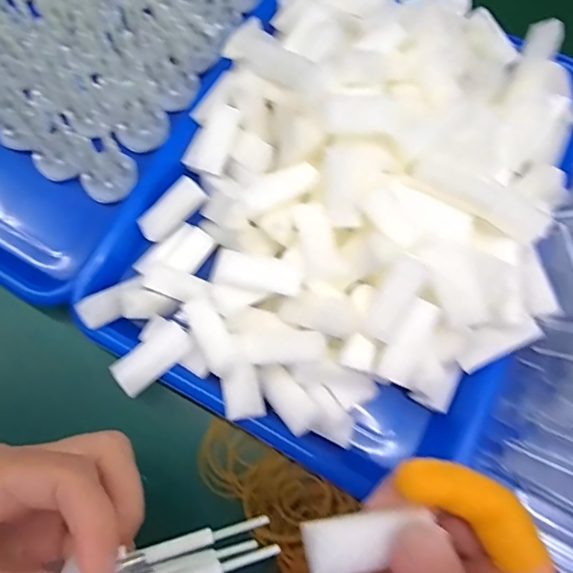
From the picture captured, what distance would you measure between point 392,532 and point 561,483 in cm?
16.6

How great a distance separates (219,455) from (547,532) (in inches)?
7.41

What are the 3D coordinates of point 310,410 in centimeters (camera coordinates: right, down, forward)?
(1.1, 6.7, 28.6)

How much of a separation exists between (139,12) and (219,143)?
0.148 m

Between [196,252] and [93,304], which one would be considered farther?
[196,252]

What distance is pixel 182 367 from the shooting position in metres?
0.288

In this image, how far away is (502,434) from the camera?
1.037 ft

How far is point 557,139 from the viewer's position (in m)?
0.345

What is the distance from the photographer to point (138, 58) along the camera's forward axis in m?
0.345

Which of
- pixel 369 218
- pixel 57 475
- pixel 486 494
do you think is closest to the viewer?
pixel 57 475

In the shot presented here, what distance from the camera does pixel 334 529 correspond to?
19.2 cm

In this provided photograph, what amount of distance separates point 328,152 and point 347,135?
0.047 ft

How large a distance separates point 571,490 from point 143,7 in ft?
1.421

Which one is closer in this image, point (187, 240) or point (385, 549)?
point (385, 549)

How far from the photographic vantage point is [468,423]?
31.0cm

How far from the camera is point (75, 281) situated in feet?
0.973

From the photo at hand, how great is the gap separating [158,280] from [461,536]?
0.646ft

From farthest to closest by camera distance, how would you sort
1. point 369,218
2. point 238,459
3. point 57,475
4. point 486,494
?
point 238,459
point 369,218
point 486,494
point 57,475

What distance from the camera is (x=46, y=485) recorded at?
0.176 m

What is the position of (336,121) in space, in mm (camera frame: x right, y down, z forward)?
(26, -90, 265)

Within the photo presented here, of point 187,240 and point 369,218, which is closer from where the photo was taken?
point 369,218

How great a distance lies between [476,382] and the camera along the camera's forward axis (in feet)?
1.026

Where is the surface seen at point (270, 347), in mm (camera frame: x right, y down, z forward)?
(-11, 33, 285)
